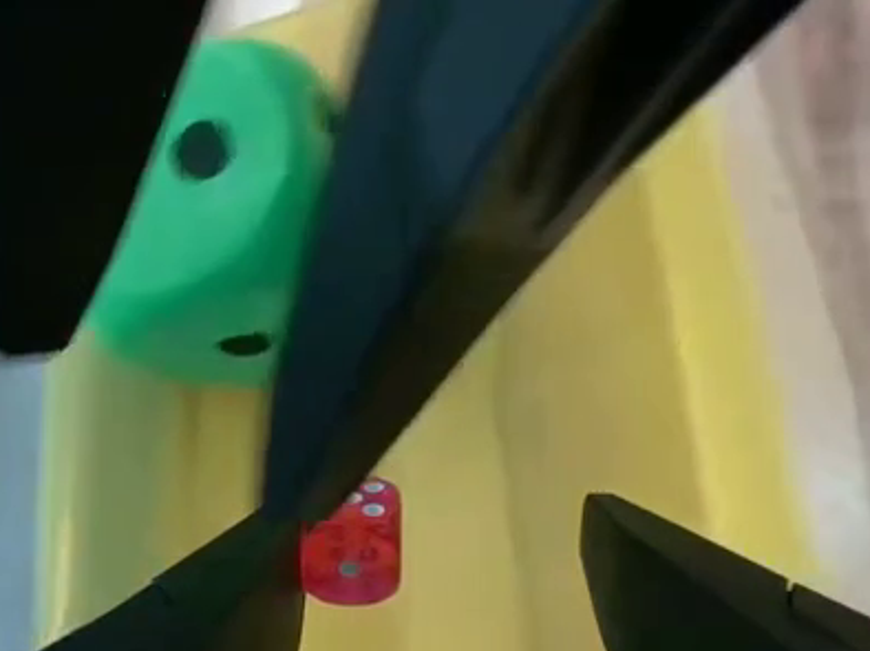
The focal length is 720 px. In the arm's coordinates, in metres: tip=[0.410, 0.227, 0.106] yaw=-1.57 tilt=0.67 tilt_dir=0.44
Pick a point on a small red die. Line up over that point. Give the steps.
Small red die: at (349, 546)
Where the gripper would land: (450, 519)
Gap right in the image ≈ -0.012 m
Gap up in the image ≈ -0.004 m
Image right, in the arm's axes = (cos(yaw), sin(yaw)) = (cos(-1.57), sin(-1.57)) = (0.001, -1.000)
Image up, in the arm's axes = (-sin(yaw), cos(yaw)) = (1.000, 0.001)
Move = gap right × image right + gap up × image up = -0.012 × (0.001, -1.000) + (-0.004) × (1.000, 0.001) = (-0.004, 0.012) m
Target = tip + move = (0.410, 0.227) + (-0.004, 0.012) = (0.406, 0.239) m
Distance to move = √((-0.004)² + 0.012²) = 0.013 m
Lined up before the move (within 0.02 m)? 0.013 < 0.02, so yes
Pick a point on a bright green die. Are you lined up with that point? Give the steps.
Bright green die: at (188, 312)
Where the gripper would land: (450, 519)
Gap right in the image ≈ -0.082 m
Gap up in the image ≈ 0.060 m
Image right, in the arm's axes = (cos(yaw), sin(yaw)) = (cos(-1.57), sin(-1.57)) = (0.001, -1.000)
Image up, in the arm's axes = (-sin(yaw), cos(yaw)) = (1.000, 0.001)
Move = gap right × image right + gap up × image up = -0.082 × (0.001, -1.000) + 0.060 × (1.000, 0.001) = (0.060, 0.082) m
Target = tip + move = (0.410, 0.227) + (0.060, 0.082) = (0.470, 0.309) m
Distance to move = √(0.060² + 0.082²) = 0.102 m
Lined up (within 0.02 m)? 0.102 ≥ 0.02, so no
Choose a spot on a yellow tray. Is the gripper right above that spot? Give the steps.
Yellow tray: at (606, 396)
Where the gripper would land: (450, 519)
Gap right in the image ≈ 0.021 m
Gap up in the image ≈ 0.046 m
Image right, in the arm's axes = (cos(yaw), sin(yaw)) = (cos(-1.57), sin(-1.57)) = (0.001, -1.000)
Image up, in the arm's axes = (-sin(yaw), cos(yaw)) = (1.000, 0.001)
Move = gap right × image right + gap up × image up = 0.021 × (0.001, -1.000) + 0.046 × (1.000, 0.001) = (0.046, -0.021) m
Target = tip + move = (0.410, 0.227) + (0.046, -0.021) = (0.456, 0.206) m
Distance to move = √(0.046² + (-0.021)²) = 0.051 m
Lined up (within 0.02 m)? 0.051 ≥ 0.02, so no
